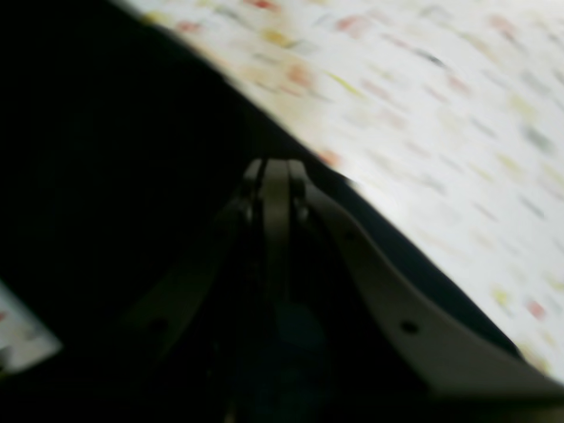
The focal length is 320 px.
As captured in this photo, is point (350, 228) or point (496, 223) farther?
point (496, 223)

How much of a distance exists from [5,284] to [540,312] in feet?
1.24

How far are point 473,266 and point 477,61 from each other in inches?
5.95

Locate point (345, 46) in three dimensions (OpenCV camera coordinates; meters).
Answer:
(0.047, -0.123, 0.240)

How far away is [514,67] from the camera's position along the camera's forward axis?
0.24 metres

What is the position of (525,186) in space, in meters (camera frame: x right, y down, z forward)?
(0.178, -0.018, 0.234)

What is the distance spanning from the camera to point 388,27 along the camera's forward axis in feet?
0.79

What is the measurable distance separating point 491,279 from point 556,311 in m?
0.05

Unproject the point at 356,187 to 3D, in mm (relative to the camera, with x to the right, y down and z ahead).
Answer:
(54, -18, 234)

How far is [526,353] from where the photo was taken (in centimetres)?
22.7

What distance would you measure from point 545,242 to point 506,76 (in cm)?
12.5

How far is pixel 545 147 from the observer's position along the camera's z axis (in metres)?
0.24

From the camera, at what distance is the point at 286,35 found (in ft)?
0.79

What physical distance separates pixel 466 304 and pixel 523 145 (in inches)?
4.87

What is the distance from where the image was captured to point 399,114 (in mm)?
237

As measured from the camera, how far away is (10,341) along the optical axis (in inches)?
8.65

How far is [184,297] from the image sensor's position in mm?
64

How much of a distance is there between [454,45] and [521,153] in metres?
0.09

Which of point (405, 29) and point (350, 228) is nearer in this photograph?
point (350, 228)

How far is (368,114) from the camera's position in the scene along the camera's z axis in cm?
23.7
